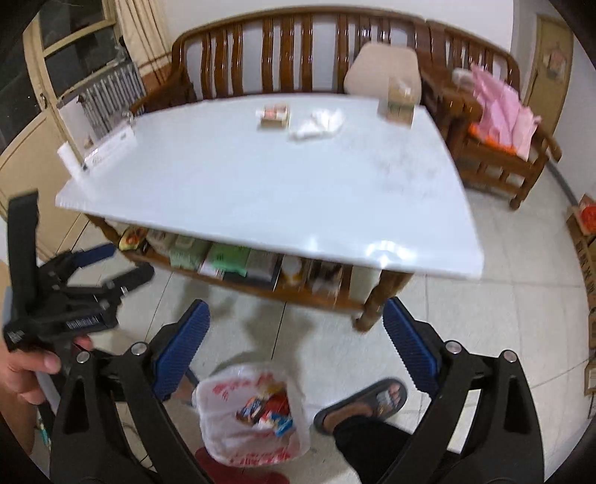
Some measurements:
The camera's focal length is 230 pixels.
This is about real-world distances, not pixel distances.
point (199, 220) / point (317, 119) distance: 260 mm
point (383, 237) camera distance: 248 mm
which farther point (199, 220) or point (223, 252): point (223, 252)
